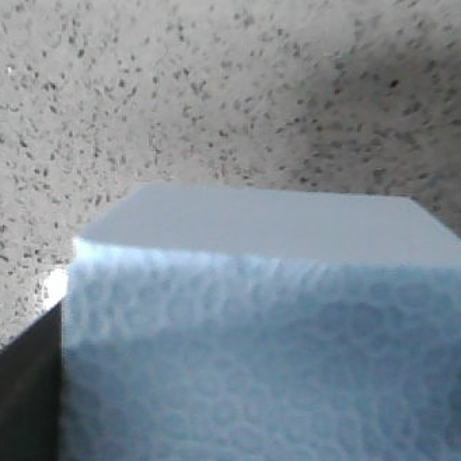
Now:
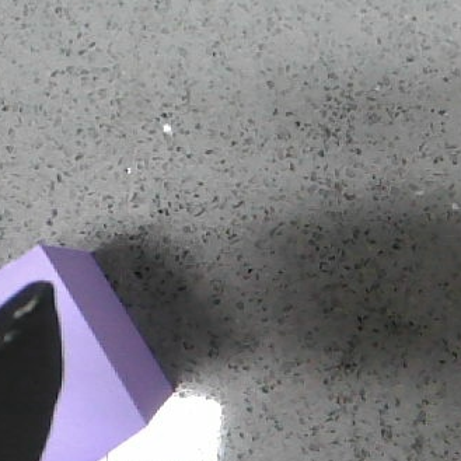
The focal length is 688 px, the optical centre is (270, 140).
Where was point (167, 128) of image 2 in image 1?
out of view
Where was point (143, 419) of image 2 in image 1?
out of view
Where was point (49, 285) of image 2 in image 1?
moved
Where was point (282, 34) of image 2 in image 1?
out of view
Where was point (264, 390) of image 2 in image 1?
out of view
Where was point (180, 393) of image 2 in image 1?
out of view
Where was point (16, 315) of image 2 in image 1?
on the gripper
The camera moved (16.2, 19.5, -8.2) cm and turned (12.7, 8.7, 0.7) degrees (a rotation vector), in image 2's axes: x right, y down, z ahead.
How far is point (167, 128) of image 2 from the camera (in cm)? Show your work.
In image 1: out of view, so can't triangulate
Depth: about 26.6 cm
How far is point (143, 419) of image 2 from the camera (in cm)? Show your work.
In image 1: out of view, so can't triangulate
Depth: about 18.7 cm
